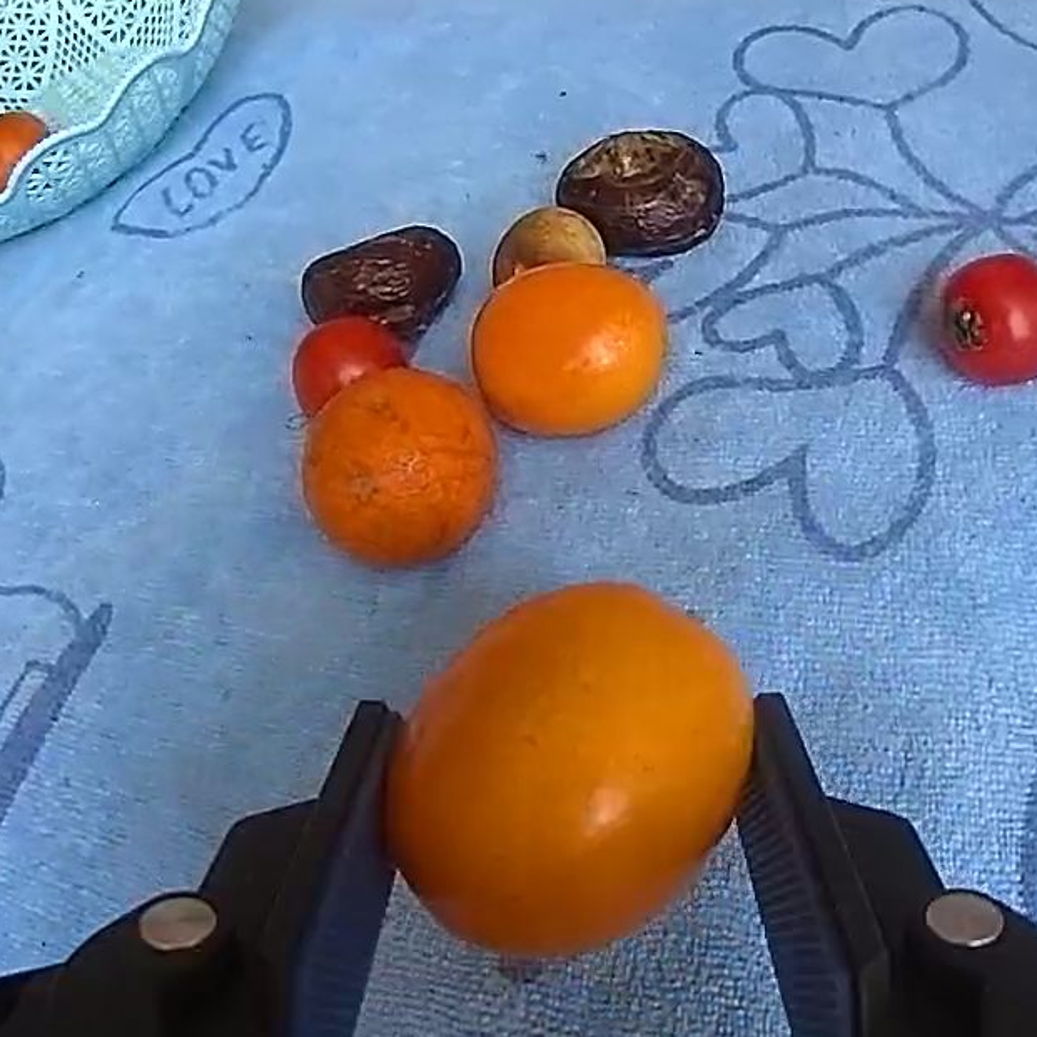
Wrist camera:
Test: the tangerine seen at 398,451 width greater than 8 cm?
no
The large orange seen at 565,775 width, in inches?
Maybe 1.6 in.
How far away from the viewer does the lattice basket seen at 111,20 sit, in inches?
Roughly 16.4 in from the viewpoint.
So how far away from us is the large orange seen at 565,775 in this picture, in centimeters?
That's 9.7 cm.
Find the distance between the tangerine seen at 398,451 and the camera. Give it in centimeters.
Maybe 19.2 cm.
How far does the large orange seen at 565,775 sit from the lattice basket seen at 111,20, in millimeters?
Best guess: 454 mm.
